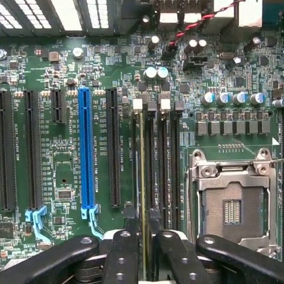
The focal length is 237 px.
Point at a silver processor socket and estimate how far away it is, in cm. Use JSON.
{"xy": [232, 203], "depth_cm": 19.1}
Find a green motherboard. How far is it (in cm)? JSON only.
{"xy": [65, 169], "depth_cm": 18.5}
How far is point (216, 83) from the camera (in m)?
0.189
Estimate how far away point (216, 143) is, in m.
0.191
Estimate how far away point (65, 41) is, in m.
0.182
